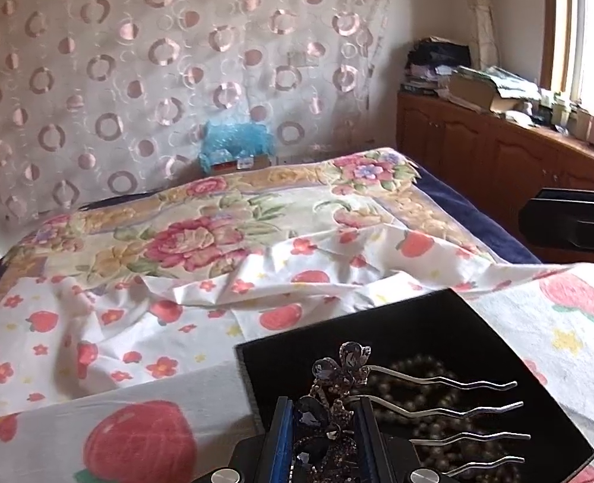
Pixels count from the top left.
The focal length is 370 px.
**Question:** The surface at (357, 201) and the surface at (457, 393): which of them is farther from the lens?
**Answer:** the surface at (357, 201)

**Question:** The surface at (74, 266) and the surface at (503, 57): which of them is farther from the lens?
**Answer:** the surface at (503, 57)

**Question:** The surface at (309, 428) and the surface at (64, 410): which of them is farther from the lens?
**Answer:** the surface at (64, 410)

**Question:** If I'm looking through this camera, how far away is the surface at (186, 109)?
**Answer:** 1.768 meters

